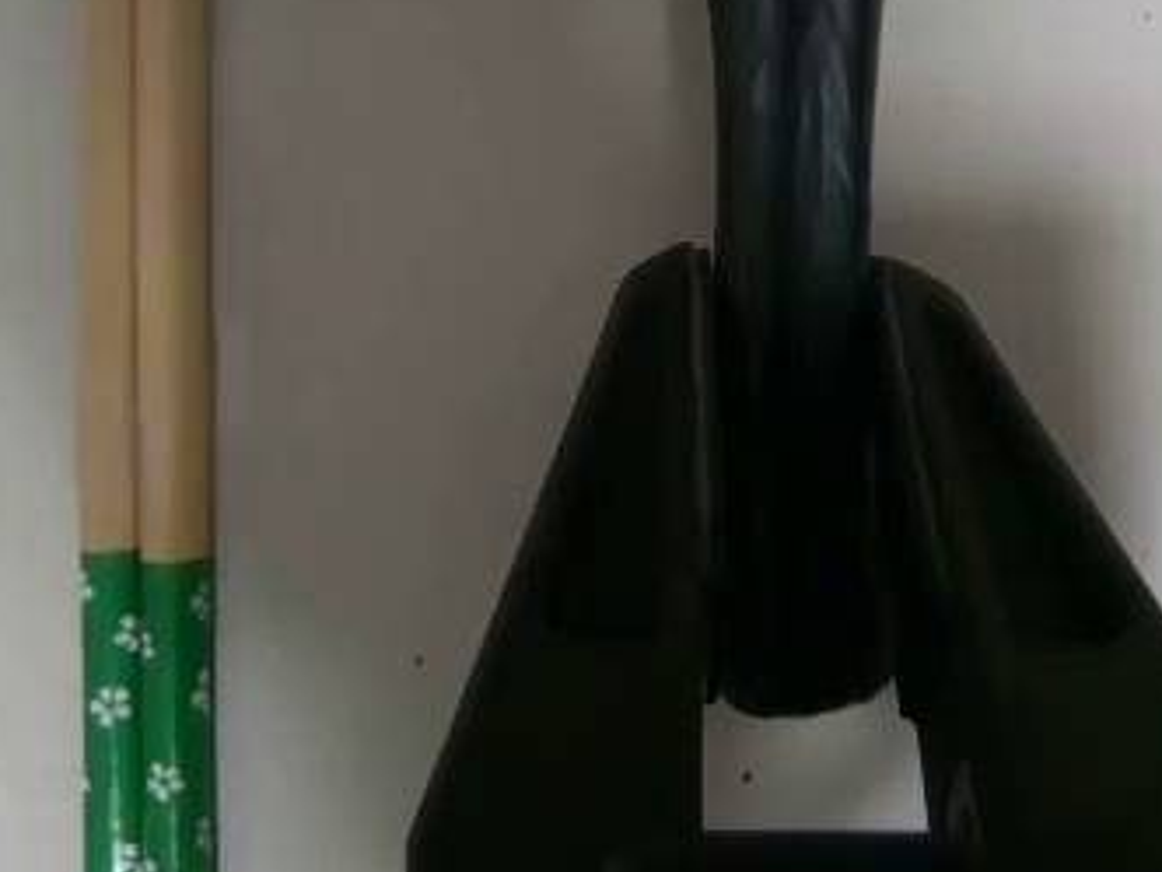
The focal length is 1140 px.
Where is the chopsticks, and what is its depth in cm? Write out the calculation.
Position in the image: (141, 222)
Endpoints: (87, 308), (213, 307)
Apparent span = sqrt((213 - 87)^2 + (308 - 307)^2) = 126 px
Actual span ≈ 1.2 cm
Depth = focal length * actual span / apparent span = 1140 * 1.2 / 126 = 10.9 cm
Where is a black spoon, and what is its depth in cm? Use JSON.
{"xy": [782, 47], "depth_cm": 10.5}
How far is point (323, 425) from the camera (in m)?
0.121
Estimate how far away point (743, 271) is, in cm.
10.7
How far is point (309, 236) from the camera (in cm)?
11.9
